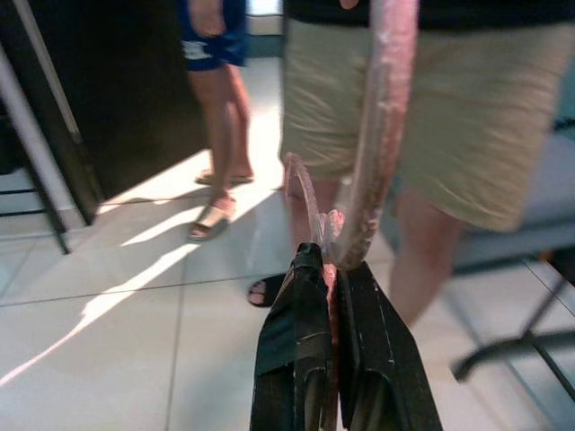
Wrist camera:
point x=468, y=417 camera range:
31.0 inches
camera-to-point x=461, y=119 distance:
18.0 inches
Euclidean point x=252, y=170–point x=7, y=160:
31.0 inches
point x=30, y=261 distance from lens:
45.1 inches
